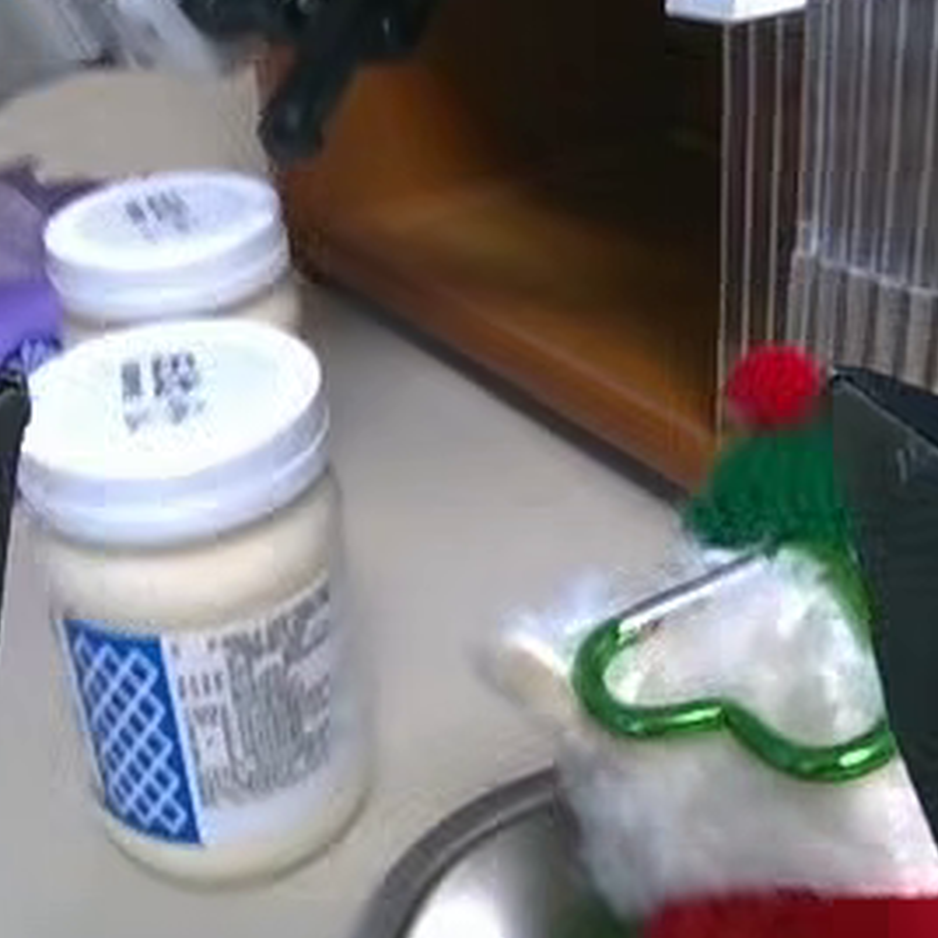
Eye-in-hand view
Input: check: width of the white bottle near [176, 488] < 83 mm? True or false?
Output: true
